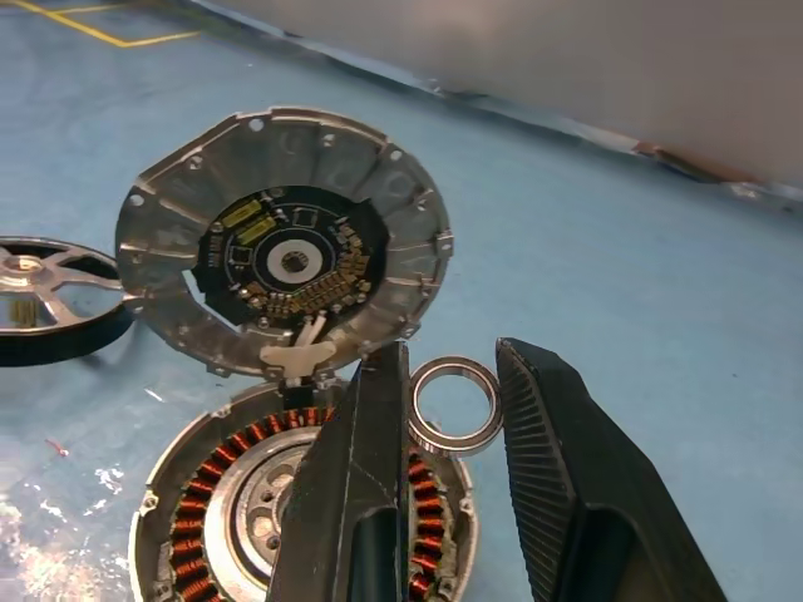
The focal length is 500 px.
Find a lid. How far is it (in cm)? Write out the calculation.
Location: (285, 245)
Edge pixels: (120, 279), (445, 207)
Size in the image = sqrt((445 - 120)^2 + (279 - 207)^2) = 333 px
True size ≈ 9.2 cm
Distance = focal length * true size / size in the image = 500 * 9.2 / 333 = 13.8 cm
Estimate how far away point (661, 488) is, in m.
0.064
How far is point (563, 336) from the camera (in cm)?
25.7
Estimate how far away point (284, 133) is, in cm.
11.8
